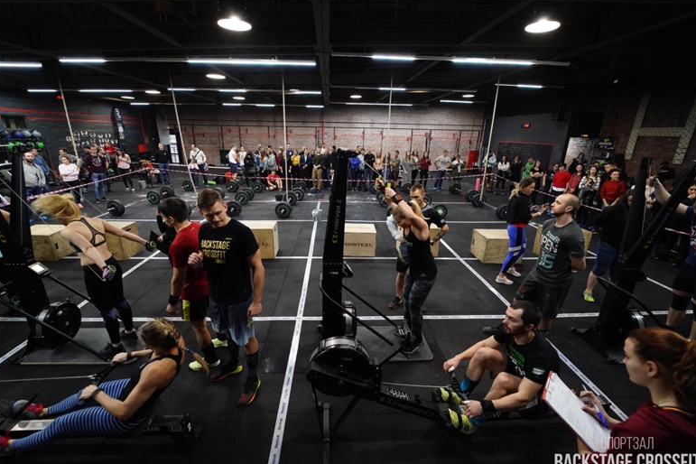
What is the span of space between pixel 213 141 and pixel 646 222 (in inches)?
914

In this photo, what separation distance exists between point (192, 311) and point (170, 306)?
24 centimetres

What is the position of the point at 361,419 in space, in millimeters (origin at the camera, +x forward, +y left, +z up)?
(2931, -132, -1844)

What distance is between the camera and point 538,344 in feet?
7.99

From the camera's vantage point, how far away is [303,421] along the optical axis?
2.87 meters

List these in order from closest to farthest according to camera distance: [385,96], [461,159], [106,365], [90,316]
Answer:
1. [106,365]
2. [90,316]
3. [385,96]
4. [461,159]

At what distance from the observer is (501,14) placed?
493 centimetres

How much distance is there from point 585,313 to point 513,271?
1411 millimetres

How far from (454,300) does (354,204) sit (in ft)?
23.1

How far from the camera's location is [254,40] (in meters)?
6.51

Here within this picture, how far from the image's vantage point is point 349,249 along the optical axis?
6.66m

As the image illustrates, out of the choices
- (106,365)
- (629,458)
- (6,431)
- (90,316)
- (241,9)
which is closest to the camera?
(629,458)

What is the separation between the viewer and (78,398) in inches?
97.0

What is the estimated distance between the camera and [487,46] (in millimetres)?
6648

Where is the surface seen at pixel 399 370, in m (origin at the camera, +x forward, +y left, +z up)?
(3.52, -0.61, -1.64)

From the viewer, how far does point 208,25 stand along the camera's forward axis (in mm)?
7072

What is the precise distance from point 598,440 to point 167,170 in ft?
58.4

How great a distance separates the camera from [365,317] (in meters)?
4.60

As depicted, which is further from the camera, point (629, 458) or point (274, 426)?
point (274, 426)

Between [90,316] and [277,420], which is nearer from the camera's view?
[277,420]

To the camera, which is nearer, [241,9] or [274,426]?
[274,426]

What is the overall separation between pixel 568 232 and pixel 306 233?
598 cm

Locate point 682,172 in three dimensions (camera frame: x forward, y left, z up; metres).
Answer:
(9.48, -10.45, 1.85)
